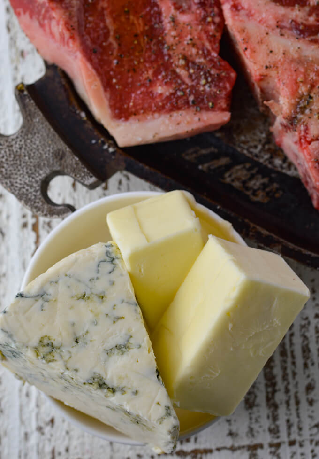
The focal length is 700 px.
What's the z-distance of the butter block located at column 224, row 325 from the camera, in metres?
0.255 m.
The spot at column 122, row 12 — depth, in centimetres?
32.1 cm.
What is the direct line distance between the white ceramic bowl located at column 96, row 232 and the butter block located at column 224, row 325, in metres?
0.079 m.
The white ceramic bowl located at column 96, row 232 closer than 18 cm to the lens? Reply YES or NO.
NO.
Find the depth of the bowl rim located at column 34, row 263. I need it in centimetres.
28.8 cm.
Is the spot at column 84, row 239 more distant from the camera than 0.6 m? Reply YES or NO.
NO.
